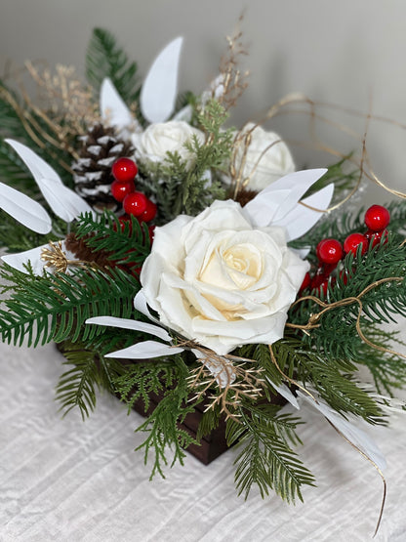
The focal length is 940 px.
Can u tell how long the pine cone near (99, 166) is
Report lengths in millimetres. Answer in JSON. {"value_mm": 66}
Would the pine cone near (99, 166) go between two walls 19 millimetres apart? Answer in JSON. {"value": false}
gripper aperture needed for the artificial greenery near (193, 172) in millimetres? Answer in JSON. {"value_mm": 51}
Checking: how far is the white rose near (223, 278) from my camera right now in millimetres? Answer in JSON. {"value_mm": 607}
